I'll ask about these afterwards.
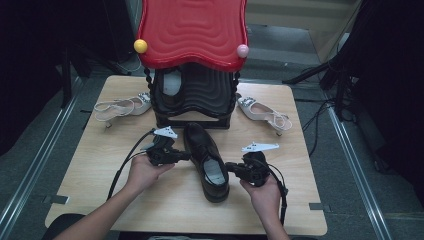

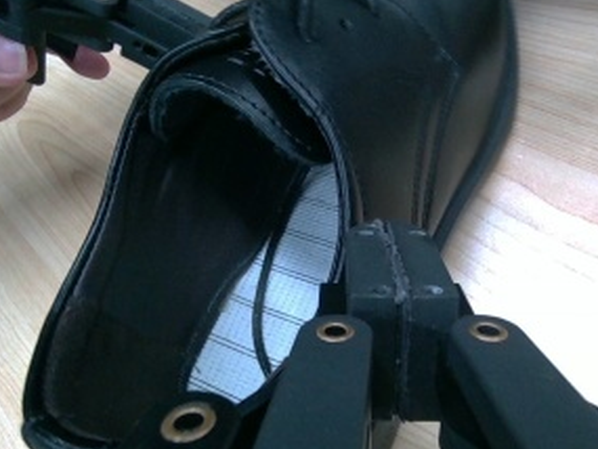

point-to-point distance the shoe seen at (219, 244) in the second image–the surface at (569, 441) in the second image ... 16.2 centimetres
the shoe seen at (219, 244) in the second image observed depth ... 19.5 centimetres
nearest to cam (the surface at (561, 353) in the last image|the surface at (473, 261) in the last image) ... the surface at (561, 353) in the last image
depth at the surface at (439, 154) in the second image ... 15.7 centimetres
